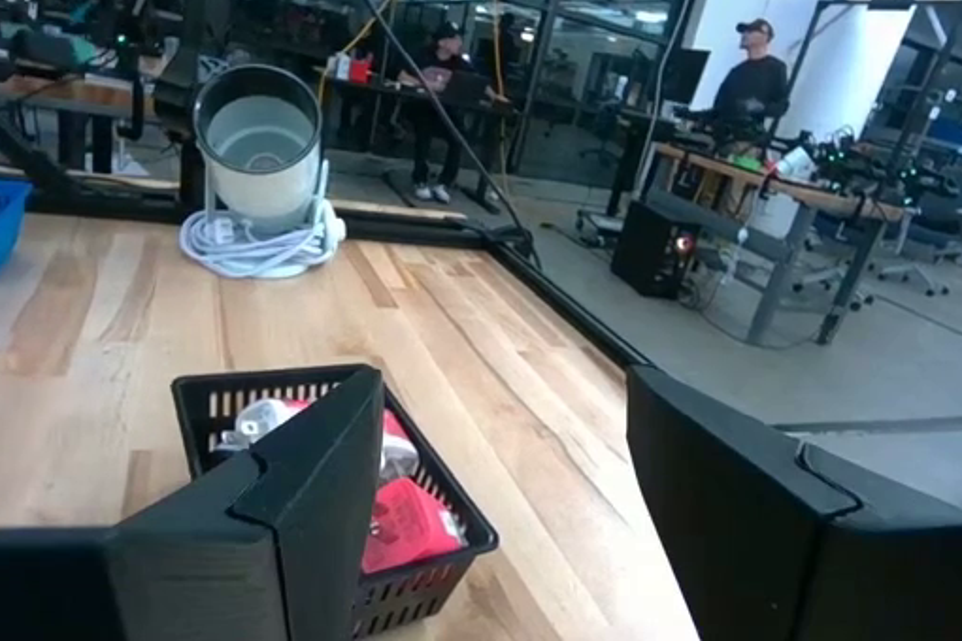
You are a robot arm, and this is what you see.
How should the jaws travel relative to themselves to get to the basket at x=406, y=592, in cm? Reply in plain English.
The gripper-frame move from the fingertips to the basket at x=406, y=592 is 3.3 centimeters to the left, 14.7 centimeters down and 9.9 centimeters forward.

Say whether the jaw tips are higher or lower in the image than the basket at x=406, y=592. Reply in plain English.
The jaw tips are higher in the image.

